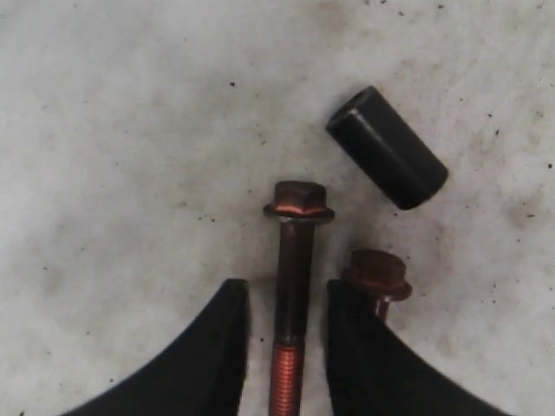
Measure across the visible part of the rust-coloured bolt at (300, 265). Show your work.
Real span ≈ 5.7 cm
Opposite edges: (298, 181), (303, 369)
Span in the image = sqrt((303 - 298)^2 + (369 - 181)^2) = 188 px
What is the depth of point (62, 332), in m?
0.126
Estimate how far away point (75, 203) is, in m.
0.123
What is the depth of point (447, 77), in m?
0.131
